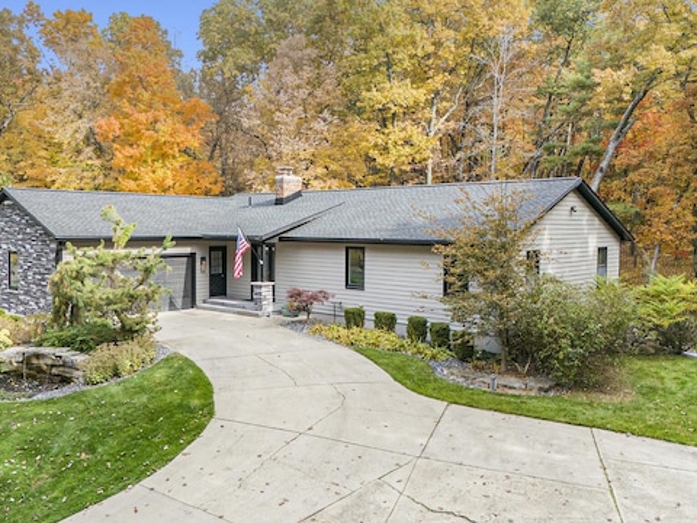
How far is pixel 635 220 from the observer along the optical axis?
952 inches

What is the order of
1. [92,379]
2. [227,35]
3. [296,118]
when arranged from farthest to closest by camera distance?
1. [227,35]
2. [296,118]
3. [92,379]

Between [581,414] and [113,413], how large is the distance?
7347 mm

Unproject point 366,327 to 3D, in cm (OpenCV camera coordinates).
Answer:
(49, 186, 1472)

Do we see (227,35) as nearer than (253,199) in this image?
No

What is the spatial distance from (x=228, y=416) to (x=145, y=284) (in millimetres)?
5620

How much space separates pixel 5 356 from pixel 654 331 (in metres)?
14.6

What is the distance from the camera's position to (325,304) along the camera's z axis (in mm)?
15710

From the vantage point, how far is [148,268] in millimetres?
11001

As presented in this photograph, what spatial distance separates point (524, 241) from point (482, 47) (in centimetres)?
1850

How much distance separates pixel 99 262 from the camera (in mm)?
10733

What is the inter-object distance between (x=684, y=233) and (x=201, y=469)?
23.0 meters

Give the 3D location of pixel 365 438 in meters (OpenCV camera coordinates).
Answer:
(0.22, 2.41, 7.13)

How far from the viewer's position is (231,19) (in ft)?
104

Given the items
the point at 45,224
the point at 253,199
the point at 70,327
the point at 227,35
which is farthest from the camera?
the point at 227,35

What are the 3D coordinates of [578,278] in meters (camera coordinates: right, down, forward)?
(6.48, 0.47, 15.33)

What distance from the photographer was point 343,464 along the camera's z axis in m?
6.33

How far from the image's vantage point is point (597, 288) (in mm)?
11443

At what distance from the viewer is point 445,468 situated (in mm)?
6293

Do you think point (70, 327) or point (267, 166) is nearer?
point (70, 327)

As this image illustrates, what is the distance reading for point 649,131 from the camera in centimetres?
2463

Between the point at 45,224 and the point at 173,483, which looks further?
the point at 45,224

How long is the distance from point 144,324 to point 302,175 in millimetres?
15725
